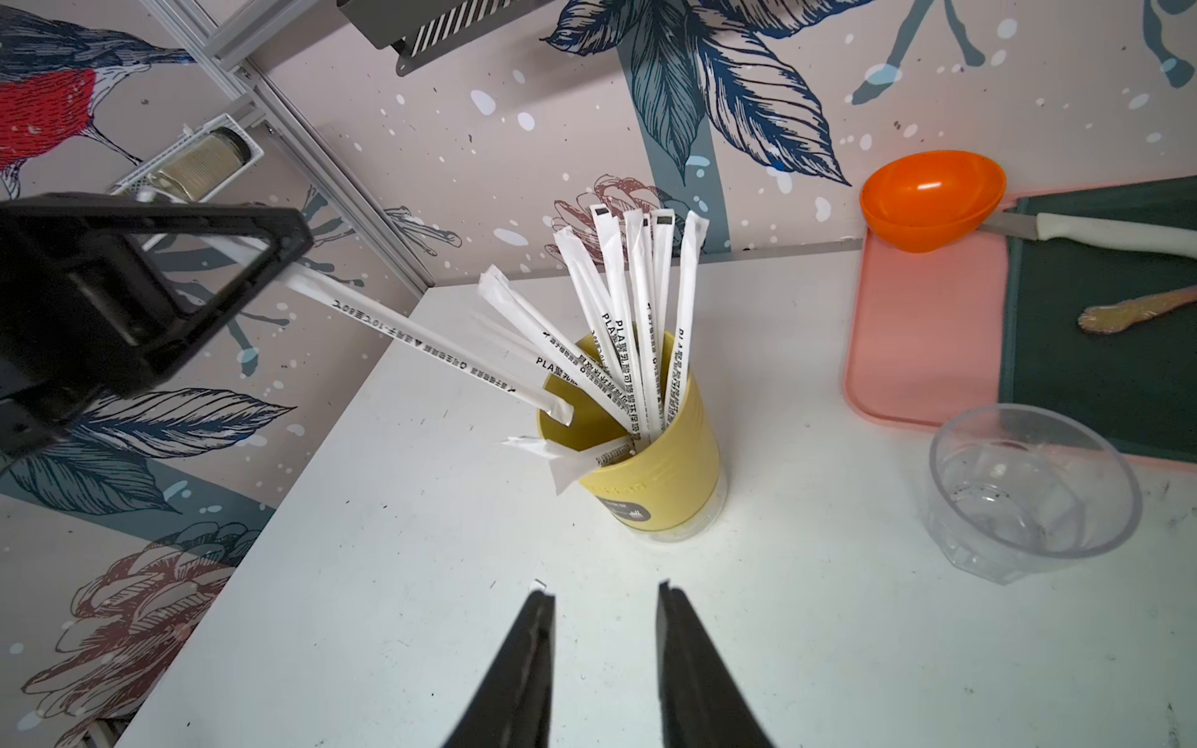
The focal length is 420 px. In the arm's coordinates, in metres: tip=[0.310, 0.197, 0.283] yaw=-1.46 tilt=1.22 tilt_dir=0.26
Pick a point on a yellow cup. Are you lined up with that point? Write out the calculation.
Yellow cup: pixel (663, 489)
Spot straight below the gripper: (748, 717)
Error right in the picture ~ -0.020 m
Error up in the picture ~ 0.108 m
Picture right, in the arm's axes = (cos(yaw), sin(yaw)) = (cos(-1.46), sin(-1.46)) = (0.111, -0.994)
Picture up, in the arm's axes = (-sin(yaw), cos(yaw)) = (0.994, 0.111)
Move = error right * picture right + error up * picture up = -0.020 * (0.111, -0.994) + 0.108 * (0.994, 0.111) = (0.105, 0.032) m
Target = tip + move = (0.310, 0.197) + (0.105, 0.032) = (0.415, 0.229) m
Distance to move = sqrt(0.105**2 + 0.032**2) = 0.110 m
Lined up (within 0.02 m)? 0.110 >= 0.02, so no
